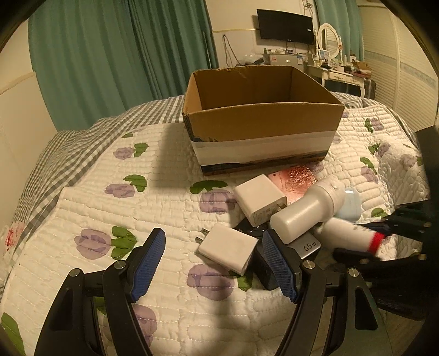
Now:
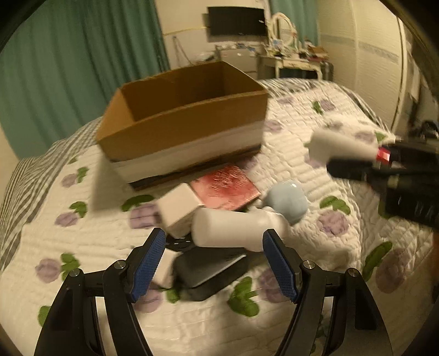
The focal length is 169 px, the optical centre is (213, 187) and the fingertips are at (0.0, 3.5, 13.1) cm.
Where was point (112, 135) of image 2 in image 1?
[199, 113]
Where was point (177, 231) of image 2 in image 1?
[256, 219]
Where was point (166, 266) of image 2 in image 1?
[248, 251]
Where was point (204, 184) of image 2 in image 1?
[281, 179]
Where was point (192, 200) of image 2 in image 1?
[275, 191]
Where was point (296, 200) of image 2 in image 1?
[355, 206]
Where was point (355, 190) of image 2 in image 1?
[397, 206]
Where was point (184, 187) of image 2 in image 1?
[265, 178]
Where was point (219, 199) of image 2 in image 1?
[294, 195]
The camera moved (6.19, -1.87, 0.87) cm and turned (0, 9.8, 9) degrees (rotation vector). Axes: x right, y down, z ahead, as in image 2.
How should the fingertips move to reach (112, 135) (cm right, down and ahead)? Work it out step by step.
Match in image 1: (199, 113)
Lens distortion: too large to triangulate
Depth ≈ 15.4 cm
Right of the camera ≈ -10.9 cm
Down from the camera ≈ -5.7 cm
Offset = (right, down, depth) - fingertips = (-10.9, -5.7, 15.4) - (0.0, 3.5, 13.1) = (-10.9, -9.2, 2.3) cm
Would closing now pinch that exact spot? no
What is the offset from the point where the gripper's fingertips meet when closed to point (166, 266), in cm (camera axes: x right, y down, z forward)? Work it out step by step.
Match in image 1: (248, 251)
Lens distortion: too large to triangulate
Depth ≈ 14.8 cm
Right of the camera ≈ -4.5 cm
Down from the camera ≈ 7.7 cm
Offset = (right, down, depth) - fingertips = (-4.5, 7.7, 14.8) - (0.0, 3.5, 13.1) = (-4.5, 4.2, 1.7) cm
Would closing now pinch that exact spot? no
